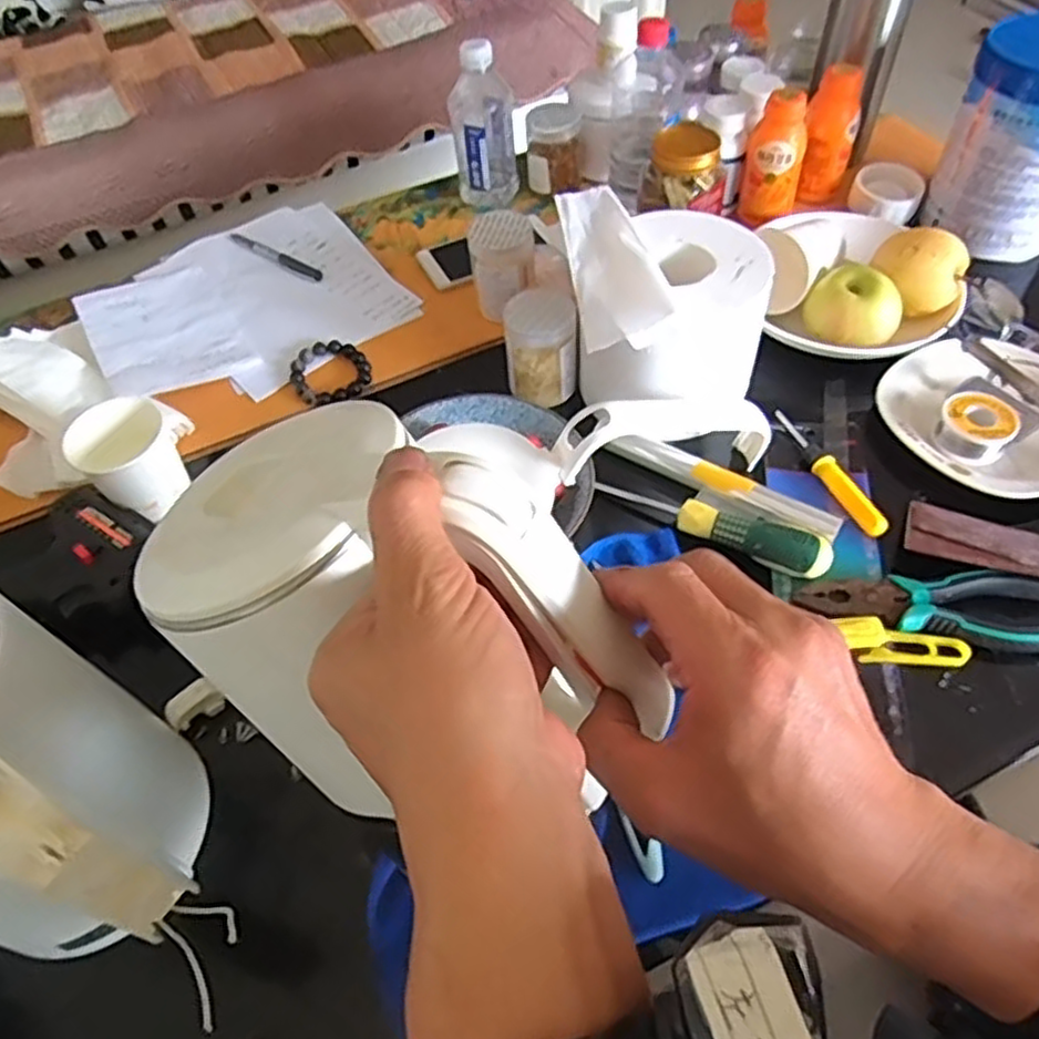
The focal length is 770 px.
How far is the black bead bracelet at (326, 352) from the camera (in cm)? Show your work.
Opposite edges: (289, 374), (372, 374)
True span across the view ≈ 7.6 cm
Span in the image = 372 - 289 = 83 px
Depth = focal length · true span / span in the image = 770 · 7.6 / 83 = 70.5 cm
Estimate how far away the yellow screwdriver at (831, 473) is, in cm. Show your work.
Opposite edges: (775, 410), (883, 535)
True span across the view ≈ 12.8 cm
Span in the image = √((883 - 775)² + (535 - 410)²) = 165 px
Depth = focal length · true span / span in the image = 770 · 12.8 / 165 = 59.7 cm
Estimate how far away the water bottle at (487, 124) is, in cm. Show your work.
Opposite edges: (474, 38), (489, 211)
True span across the view ≈ 18.4 cm
Span in the image = √((489 - 474)² + (211 - 38)²) = 174 px
Depth = focal length · true span / span in the image = 770 · 18.4 / 174 = 81.4 cm
